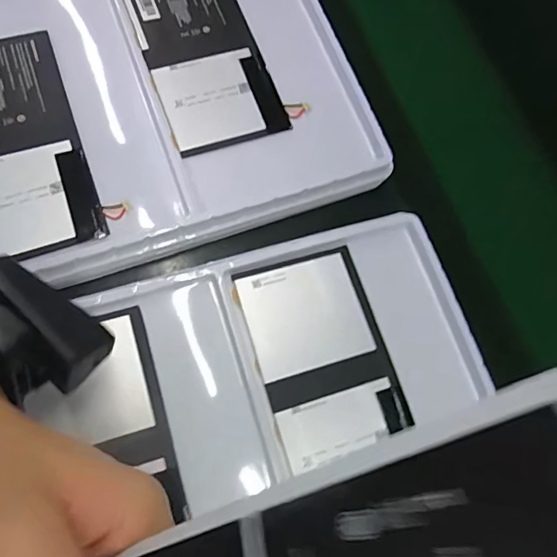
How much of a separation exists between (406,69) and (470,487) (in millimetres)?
561

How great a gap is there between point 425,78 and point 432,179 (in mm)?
163

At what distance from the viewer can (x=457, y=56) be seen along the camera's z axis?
1.861 ft

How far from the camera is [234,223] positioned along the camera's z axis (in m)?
0.339

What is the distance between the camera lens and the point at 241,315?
0.335m

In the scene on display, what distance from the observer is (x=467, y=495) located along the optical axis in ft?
0.323

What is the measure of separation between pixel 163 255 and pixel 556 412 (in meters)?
0.281

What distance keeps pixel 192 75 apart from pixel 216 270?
157 mm

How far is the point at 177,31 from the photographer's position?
0.361 metres

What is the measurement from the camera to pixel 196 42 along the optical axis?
359mm

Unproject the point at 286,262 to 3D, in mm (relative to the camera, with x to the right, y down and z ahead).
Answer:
(3, -14, 342)

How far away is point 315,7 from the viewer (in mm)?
382

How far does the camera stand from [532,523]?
0.093 metres

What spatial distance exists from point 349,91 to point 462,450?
13.31 inches

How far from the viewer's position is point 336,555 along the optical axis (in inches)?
4.44

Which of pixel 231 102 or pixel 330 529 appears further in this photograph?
pixel 231 102

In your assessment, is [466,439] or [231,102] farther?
[231,102]

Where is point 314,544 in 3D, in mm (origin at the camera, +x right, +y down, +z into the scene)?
(7, 60, 115)

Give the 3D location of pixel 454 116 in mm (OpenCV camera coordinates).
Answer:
(209, -203, 589)

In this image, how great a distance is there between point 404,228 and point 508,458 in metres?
0.290
